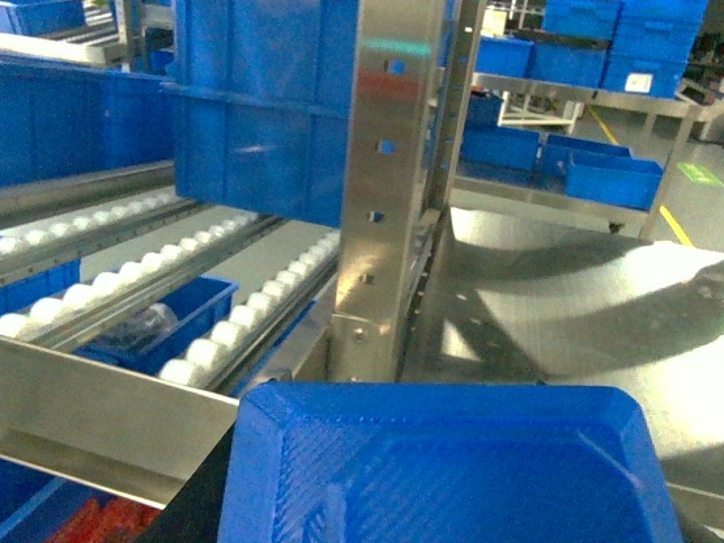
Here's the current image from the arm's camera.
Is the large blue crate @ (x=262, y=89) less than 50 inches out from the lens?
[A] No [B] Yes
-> B
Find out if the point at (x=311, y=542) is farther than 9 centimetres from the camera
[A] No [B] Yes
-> A
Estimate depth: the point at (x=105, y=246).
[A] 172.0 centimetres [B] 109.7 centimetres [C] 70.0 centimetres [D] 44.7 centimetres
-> C
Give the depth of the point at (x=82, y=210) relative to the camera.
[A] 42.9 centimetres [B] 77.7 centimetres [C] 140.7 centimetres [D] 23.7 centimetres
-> B
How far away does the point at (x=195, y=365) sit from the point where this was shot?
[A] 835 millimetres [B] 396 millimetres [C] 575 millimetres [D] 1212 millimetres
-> B
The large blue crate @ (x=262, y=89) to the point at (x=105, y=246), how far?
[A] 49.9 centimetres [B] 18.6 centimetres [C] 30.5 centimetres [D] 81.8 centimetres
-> C
